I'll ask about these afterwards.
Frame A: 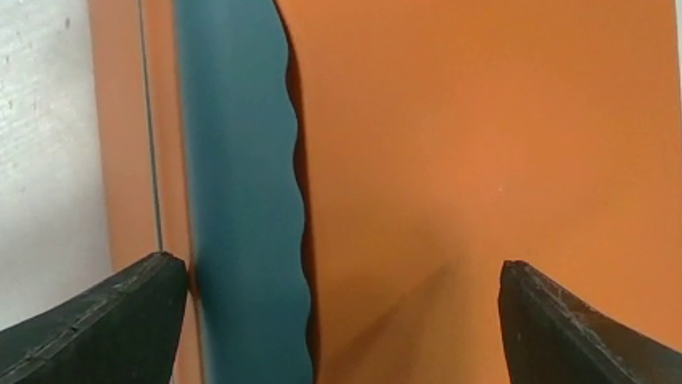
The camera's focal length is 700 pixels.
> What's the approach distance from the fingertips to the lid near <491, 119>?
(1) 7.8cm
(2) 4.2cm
2
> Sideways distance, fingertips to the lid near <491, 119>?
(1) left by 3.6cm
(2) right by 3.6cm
2
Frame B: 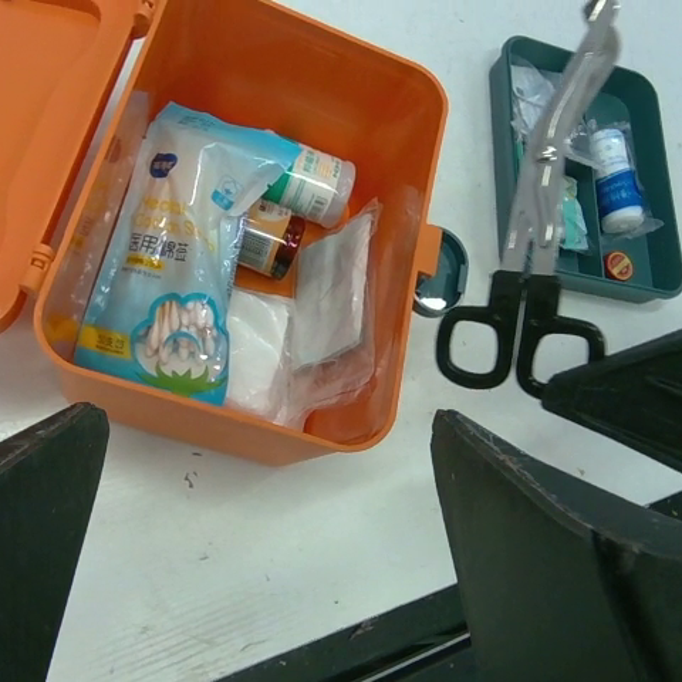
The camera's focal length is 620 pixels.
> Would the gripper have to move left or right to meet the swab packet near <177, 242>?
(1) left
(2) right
1
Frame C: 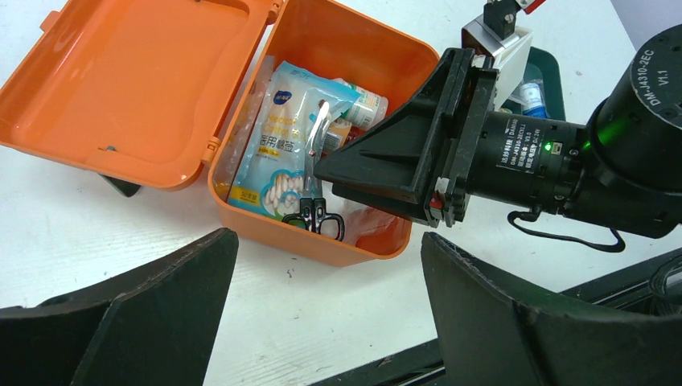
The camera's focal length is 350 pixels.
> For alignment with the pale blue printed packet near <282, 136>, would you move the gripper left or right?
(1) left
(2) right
1
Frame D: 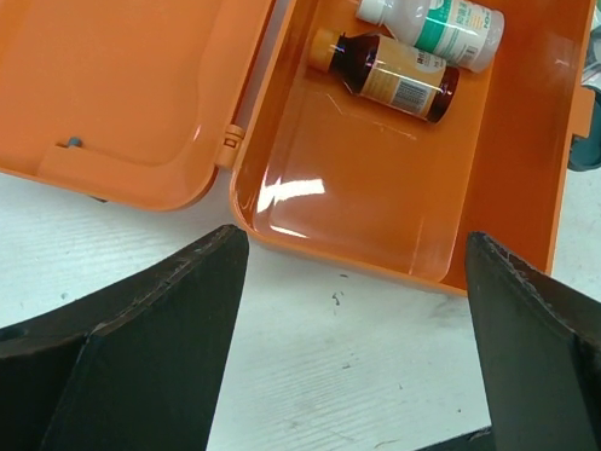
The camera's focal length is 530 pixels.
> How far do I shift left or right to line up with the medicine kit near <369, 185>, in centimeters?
Right by 0.2cm.
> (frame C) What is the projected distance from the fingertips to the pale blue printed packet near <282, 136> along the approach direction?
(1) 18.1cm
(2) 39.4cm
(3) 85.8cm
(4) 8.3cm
1
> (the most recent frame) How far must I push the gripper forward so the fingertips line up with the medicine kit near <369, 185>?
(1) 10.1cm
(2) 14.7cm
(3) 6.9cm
2
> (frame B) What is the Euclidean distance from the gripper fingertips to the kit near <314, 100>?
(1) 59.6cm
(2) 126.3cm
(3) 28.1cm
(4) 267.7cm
3
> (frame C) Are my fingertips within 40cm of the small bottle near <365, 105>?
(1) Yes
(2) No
1
